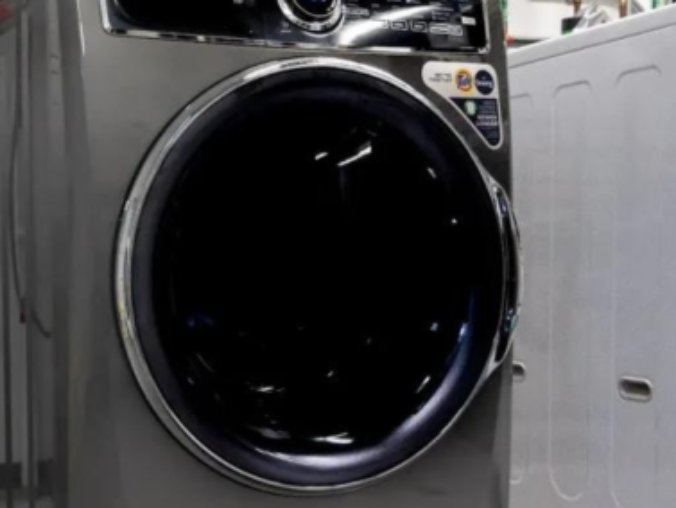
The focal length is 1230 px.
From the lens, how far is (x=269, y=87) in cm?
156

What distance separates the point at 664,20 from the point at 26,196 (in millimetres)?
1091

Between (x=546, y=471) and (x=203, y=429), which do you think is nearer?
(x=203, y=429)

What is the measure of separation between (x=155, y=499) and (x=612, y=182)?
1.07 metres

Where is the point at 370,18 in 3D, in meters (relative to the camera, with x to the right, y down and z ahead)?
(0.04, -0.32, 1.68)

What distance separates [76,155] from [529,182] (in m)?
1.16

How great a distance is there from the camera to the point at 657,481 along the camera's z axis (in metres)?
2.07

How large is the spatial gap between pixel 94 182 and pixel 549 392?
117 centimetres

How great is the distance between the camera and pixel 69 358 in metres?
1.48

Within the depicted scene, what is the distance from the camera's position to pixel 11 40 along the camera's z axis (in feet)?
5.61

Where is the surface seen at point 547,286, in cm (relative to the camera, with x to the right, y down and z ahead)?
(39, 6, 236)

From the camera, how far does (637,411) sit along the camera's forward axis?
2116 mm

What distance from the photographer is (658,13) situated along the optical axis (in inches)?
82.4

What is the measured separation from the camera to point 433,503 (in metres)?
1.70

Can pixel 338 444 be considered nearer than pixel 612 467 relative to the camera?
Yes

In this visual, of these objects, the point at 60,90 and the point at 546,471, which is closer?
the point at 60,90

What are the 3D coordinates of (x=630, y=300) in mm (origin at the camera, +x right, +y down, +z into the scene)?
(498, 81, 2148)

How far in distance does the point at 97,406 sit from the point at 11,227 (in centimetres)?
36

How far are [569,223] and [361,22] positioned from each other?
80cm

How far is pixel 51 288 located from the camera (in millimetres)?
1536

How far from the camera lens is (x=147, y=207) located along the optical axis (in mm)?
1493
